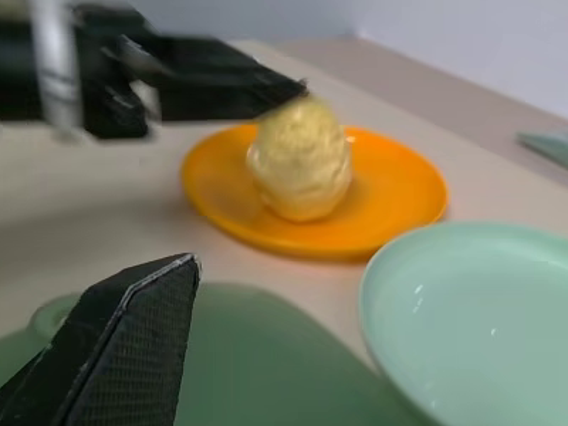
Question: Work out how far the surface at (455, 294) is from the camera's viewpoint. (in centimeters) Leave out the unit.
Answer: 32.2

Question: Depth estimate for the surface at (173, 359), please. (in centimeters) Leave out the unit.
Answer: 8.9

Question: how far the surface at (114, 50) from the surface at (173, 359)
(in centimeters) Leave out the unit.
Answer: 21.7

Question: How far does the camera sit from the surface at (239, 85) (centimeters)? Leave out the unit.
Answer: 30.7

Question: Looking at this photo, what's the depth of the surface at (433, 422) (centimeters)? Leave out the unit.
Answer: 23.7

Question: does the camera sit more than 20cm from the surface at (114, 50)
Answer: Yes.

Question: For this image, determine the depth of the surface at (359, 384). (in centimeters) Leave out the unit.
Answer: 26.2

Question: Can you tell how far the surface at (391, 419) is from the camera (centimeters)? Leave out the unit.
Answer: 24.4

